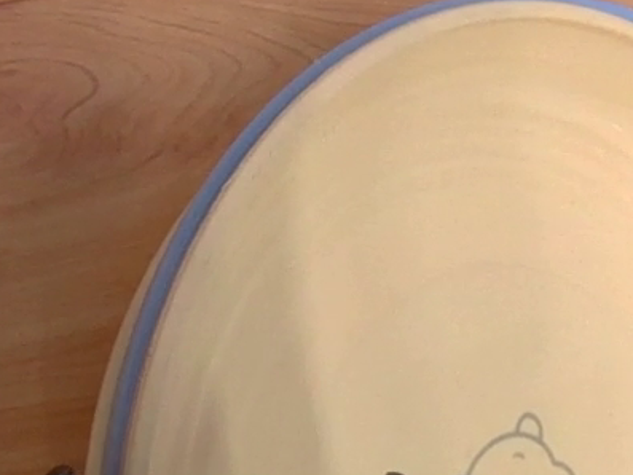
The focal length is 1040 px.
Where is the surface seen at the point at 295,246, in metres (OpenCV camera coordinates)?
(-0.004, 0.002, 0.183)

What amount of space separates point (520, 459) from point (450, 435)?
1.8cm

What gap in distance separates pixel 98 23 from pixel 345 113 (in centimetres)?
6.2

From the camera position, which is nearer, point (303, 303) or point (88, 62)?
point (303, 303)

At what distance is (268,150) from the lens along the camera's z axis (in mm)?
169

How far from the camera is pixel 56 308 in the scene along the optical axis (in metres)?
0.198

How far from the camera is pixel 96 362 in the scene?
200mm

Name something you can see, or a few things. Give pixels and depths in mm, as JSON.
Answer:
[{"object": "blue plate", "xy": [112, 427], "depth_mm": 153}]

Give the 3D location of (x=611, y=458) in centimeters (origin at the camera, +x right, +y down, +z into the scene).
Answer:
(6.3, 4.8, 22.4)

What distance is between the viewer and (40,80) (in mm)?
205

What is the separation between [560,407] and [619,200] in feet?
0.149

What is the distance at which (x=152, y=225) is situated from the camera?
21.1 centimetres

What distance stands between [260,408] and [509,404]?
0.061 metres

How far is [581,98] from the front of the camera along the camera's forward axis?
0.217m

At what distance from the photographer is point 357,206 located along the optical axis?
0.628 feet

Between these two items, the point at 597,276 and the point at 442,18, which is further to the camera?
the point at 597,276

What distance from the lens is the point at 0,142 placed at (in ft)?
0.652
